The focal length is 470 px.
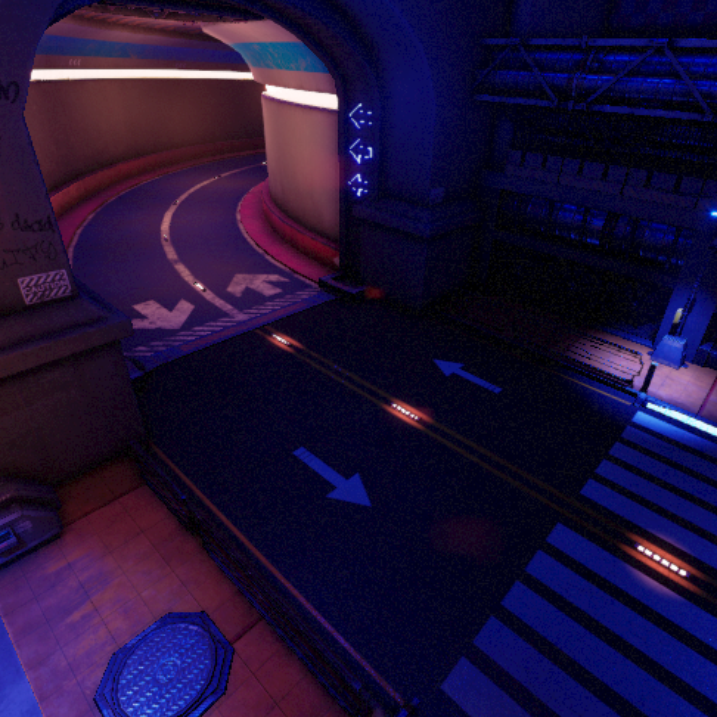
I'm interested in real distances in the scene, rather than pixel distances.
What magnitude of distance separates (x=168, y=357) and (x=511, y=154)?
1629 centimetres

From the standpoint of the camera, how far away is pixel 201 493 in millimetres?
12539

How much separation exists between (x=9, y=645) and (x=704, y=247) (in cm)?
2183

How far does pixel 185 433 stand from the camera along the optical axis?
14.5 m

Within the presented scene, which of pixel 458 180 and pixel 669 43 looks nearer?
pixel 669 43

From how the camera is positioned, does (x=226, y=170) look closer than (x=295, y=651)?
No

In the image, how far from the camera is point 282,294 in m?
23.0

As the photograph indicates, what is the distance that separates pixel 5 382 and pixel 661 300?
70.1 ft

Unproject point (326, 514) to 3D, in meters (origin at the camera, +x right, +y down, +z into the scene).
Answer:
(-0.74, 3.85, 11.93)

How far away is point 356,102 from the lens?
20.0 metres

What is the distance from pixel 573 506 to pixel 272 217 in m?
25.3

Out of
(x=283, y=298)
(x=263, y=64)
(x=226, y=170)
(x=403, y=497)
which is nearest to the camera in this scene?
(x=403, y=497)

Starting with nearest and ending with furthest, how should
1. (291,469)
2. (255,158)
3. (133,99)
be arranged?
1. (291,469)
2. (133,99)
3. (255,158)

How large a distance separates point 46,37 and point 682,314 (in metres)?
38.9

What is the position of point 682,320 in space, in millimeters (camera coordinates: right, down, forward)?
(12237, -1424, 16875)

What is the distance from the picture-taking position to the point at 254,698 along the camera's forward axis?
8.42 metres

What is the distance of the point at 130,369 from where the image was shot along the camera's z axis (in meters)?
16.6

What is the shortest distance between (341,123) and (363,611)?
19.0 metres

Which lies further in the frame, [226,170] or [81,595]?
[226,170]

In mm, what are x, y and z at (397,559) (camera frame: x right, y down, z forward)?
(925, 4560, 10817)

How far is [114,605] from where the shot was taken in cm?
988

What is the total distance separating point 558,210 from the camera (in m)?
19.5

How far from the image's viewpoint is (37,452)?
11.8 m
